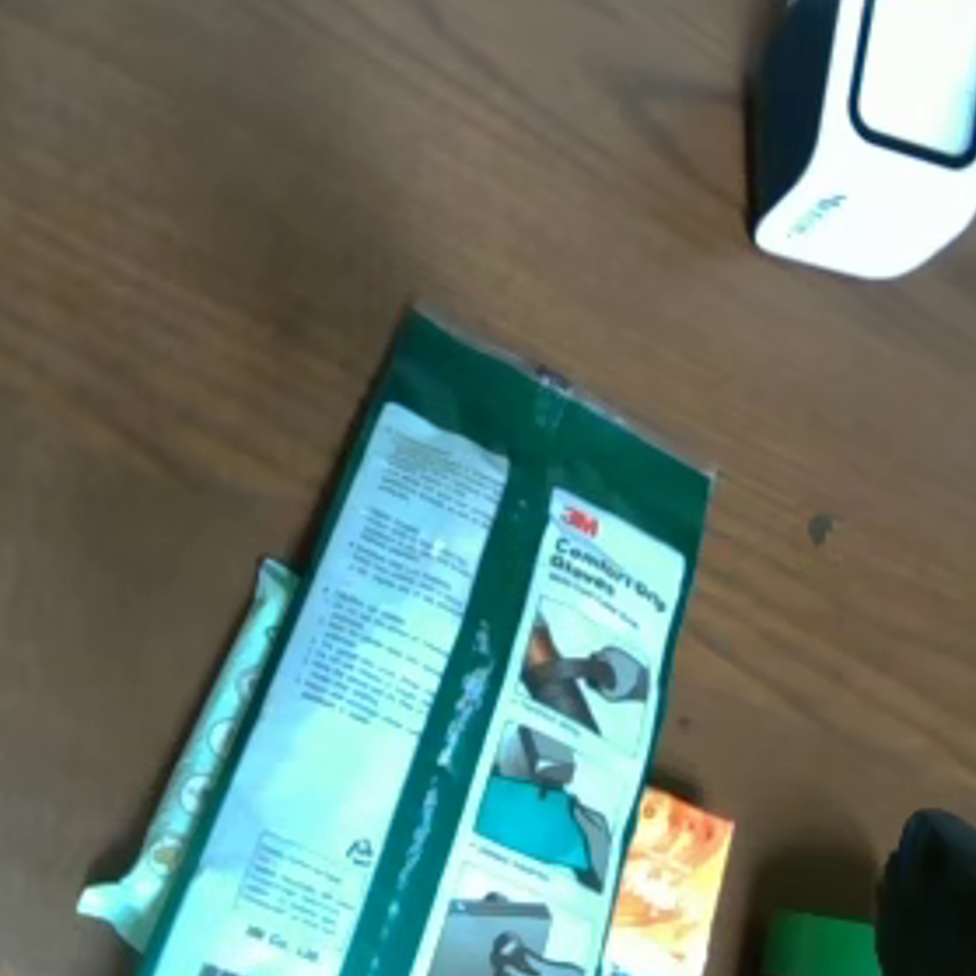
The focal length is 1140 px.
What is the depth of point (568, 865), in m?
0.359
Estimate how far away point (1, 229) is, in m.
0.393
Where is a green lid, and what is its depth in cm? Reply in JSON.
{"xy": [820, 956], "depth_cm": 37.9}
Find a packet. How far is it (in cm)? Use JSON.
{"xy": [680, 851], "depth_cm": 39.1}
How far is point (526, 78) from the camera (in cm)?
49.5
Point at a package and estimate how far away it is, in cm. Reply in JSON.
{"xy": [376, 946], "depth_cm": 32.9}
